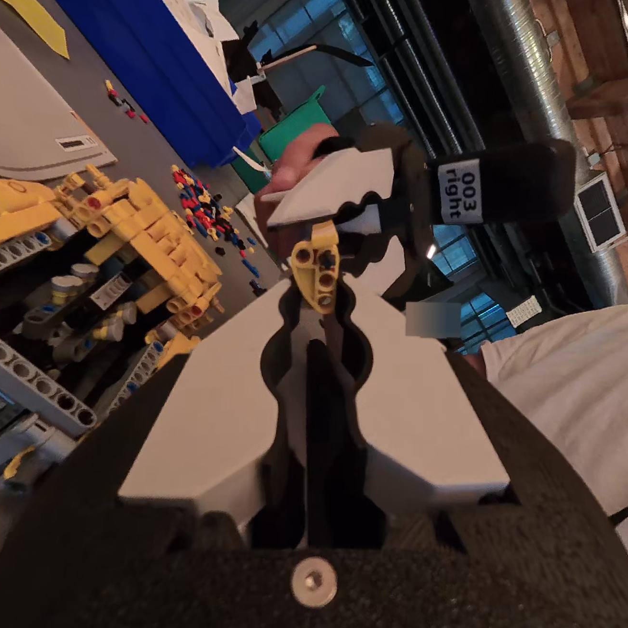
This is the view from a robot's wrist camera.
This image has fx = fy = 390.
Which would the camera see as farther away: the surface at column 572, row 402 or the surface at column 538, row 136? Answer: I'd go with the surface at column 538, row 136.
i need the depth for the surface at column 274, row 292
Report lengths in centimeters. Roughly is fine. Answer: I'd estimate 12 cm.
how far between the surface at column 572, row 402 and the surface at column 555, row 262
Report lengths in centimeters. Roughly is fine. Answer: Best guess: 542 cm.
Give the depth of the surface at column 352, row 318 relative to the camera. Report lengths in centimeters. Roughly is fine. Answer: Depth: 11 cm.
